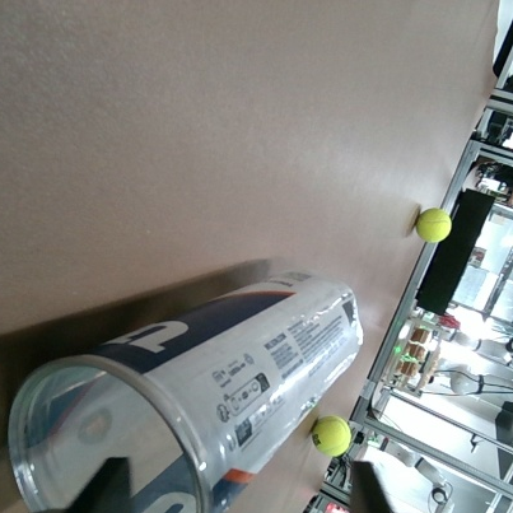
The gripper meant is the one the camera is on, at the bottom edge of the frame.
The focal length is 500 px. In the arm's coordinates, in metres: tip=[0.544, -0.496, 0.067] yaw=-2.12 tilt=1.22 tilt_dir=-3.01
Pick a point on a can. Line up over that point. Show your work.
Can: at (195, 395)
Spot straight below the gripper: (91, 412)
Gap right in the picture ≈ 0.012 m
Gap up in the picture ≈ 0.034 m
Picture right, in the arm's axes = (cos(yaw), sin(yaw)) = (cos(-2.12), sin(-2.12)) = (-0.522, -0.853)
Picture up, in the arm's axes = (-sin(yaw), cos(yaw)) = (0.853, -0.522)
Move = gap right × picture right + gap up × picture up = 0.012 × (-0.522, -0.853) + 0.034 × (0.853, -0.522) = (0.023, -0.028) m
Goal = tip + move = (0.544, -0.496) + (0.023, -0.028) = (0.567, -0.524) m
Distance to move = √(0.023² + (-0.028)²) = 0.036 m
Already lined up (within 0.02 m)? 0.036 ≥ 0.02, so no
